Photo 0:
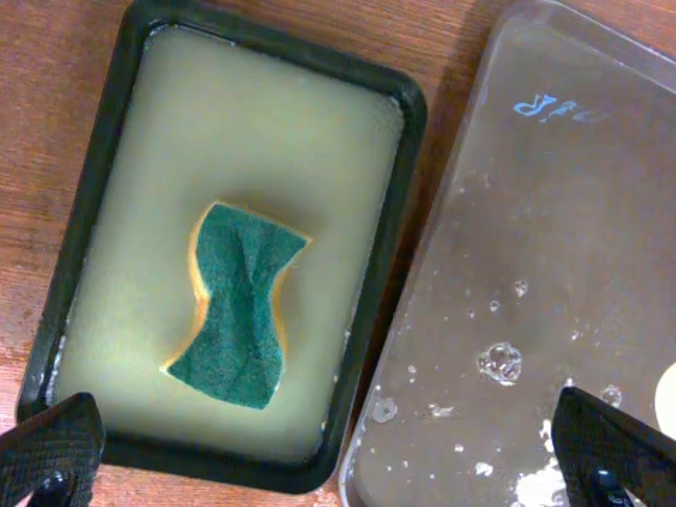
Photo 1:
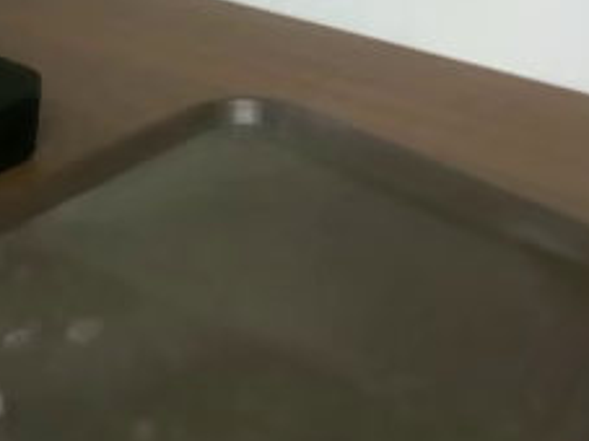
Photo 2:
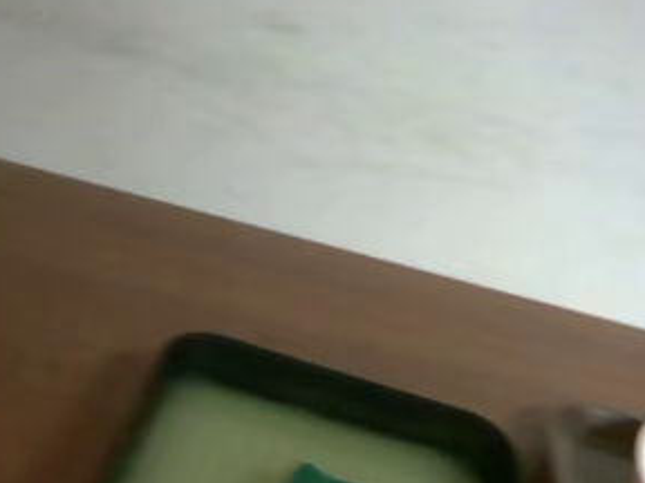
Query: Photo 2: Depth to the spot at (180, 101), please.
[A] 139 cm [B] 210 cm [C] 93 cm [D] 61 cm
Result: D
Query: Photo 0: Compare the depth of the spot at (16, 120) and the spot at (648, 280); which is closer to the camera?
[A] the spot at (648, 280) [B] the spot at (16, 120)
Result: B
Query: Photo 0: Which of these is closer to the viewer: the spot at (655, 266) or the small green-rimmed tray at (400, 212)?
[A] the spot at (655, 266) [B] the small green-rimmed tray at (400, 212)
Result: B
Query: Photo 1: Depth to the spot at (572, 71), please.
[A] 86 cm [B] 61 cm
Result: B
